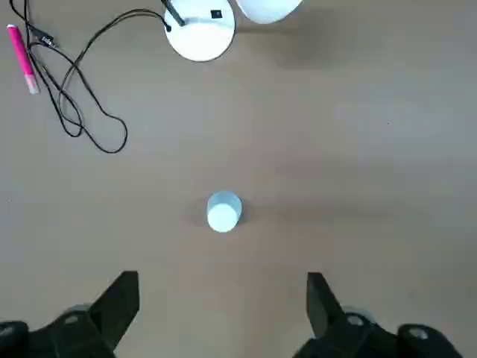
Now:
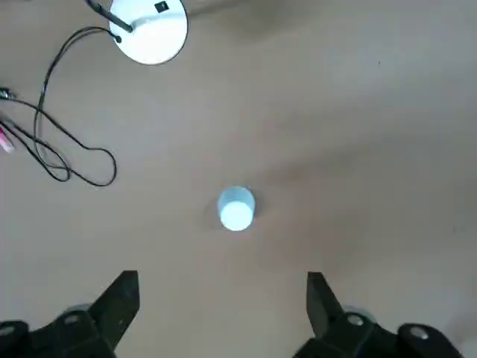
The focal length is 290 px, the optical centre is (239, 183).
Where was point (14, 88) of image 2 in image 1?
[58, 39]
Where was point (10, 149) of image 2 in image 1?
[35, 92]
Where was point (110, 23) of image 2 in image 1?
[166, 12]
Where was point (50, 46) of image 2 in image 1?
[105, 14]
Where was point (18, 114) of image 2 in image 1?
[53, 63]
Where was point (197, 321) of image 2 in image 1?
[152, 306]
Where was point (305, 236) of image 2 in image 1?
[276, 257]
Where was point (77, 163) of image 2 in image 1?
[91, 124]
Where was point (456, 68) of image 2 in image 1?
[450, 150]
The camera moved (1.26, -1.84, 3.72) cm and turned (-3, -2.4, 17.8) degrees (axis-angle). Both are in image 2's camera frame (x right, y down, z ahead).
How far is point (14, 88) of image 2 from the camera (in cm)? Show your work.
Match in image 1: (58, 39)
Lens distortion: small
With the camera's turn undone = (58, 39) rotated by (3, 2.4, -17.8) degrees = (34, 85)
Disparity in x = 34 - 14 = 20 px
Pixels from centre = 34 - 239 = -205 px
Depth = (focal length · move right - pixels from centre · move ahead) / disparity = (290 · 1.26 - (-205) · 3.72) / 20 = (365.4 - (-762.6)) / 20 = 1128 / 20 = 56.4 cm
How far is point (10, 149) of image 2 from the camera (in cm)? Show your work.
Match in image 1: (35, 92)
Lens distortion: small
With the camera's turn undone = (35, 92) rotated by (3, 2.4, -17.8) degrees = (30, 143)
Disparity in x = 30 - 10 = 20 px
Pixels from centre = 30 - 239 = -209 px
Depth = (focal length · move right - pixels from centre · move ahead) / disparity = (290 · 1.26 - (-209) · 3.72) / 20 = (365.4 - (-777.48)) / 20 = 1142.88 / 20 = 57.1 cm
